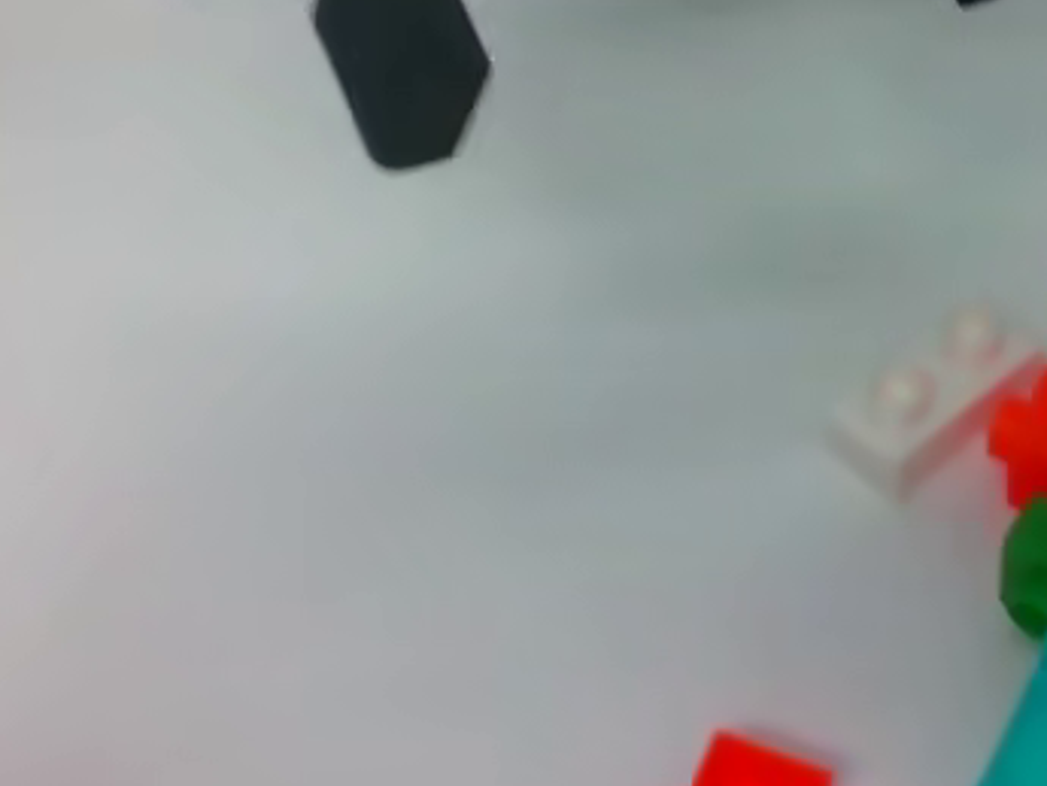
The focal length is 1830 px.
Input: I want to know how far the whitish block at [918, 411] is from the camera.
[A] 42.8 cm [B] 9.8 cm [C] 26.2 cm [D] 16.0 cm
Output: [C] 26.2 cm
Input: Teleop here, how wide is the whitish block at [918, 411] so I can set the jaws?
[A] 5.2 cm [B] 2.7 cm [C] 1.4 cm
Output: [C] 1.4 cm
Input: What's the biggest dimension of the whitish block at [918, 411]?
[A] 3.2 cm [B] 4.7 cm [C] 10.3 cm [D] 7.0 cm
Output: [A] 3.2 cm
